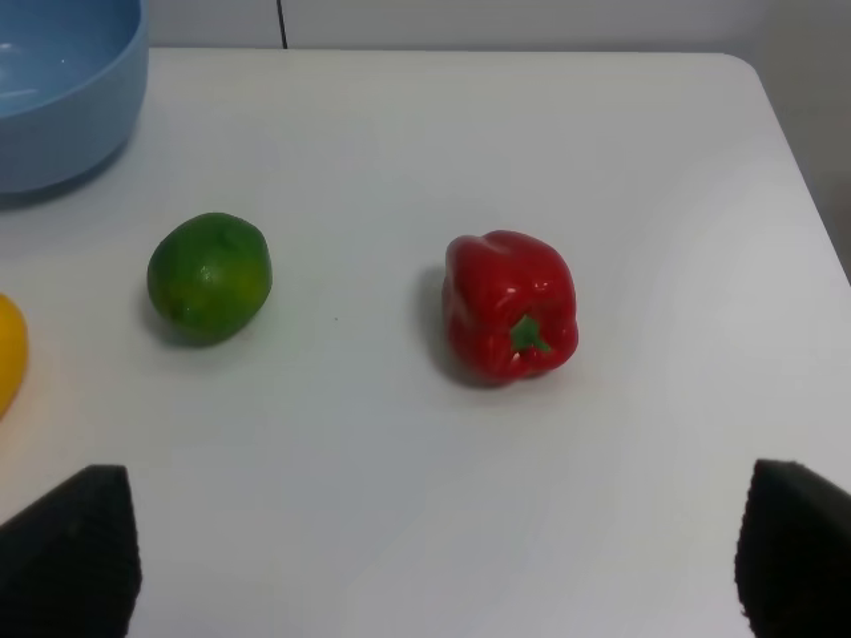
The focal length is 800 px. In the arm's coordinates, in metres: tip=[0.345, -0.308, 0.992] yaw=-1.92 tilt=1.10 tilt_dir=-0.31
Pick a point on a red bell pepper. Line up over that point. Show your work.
Red bell pepper: pixel (509, 295)
Going straight down, the gripper lands: below the picture
Gap right in the picture ≈ 0.028 m
Gap up in the picture ≈ 0.235 m
Picture right, in the arm's axes = (cos(yaw), sin(yaw)) = (cos(-1.92), sin(-1.92)) = (-0.342, -0.940)
Picture up, in the arm's axes = (-sin(yaw), cos(yaw)) = (0.940, -0.342)
Move = gap right · picture right + gap up · picture up = 0.028 · (-0.342, -0.940) + 0.235 · (0.940, -0.342) = (0.211, -0.107) m
New position = tip + move = (0.345, -0.308) + (0.211, -0.107) = (0.556, -0.415) m
Length of the move = √(0.211² + (-0.107)²) = 0.237 m
Already lined up (within 0.02 m)? 0.237 ≥ 0.02, so no
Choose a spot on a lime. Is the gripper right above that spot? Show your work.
Lime: pixel (210, 266)
Going straight down, the gripper lands: below the picture
Gap right in the picture ≈ -0.135 m
Gap up in the picture ≈ 0.259 m
Picture right, in the arm's axes = (cos(yaw), sin(yaw)) = (cos(-1.92), sin(-1.92)) = (-0.342, -0.940)
Picture up, in the arm's axes = (-sin(yaw), cos(yaw)) = (0.940, -0.342)
Move = gap right · picture right + gap up · picture up = -0.135 · (-0.342, -0.940) + 0.259 · (0.940, -0.342) = (0.290, 0.038) m
New position = tip + move = (0.345, -0.308) + (0.290, 0.038) = (0.635, -0.270) m
Length of the move = √(0.290² + 0.038²) = 0.292 m
Lined up (within 0.02 m)? 0.292 ≥ 0.02, so no
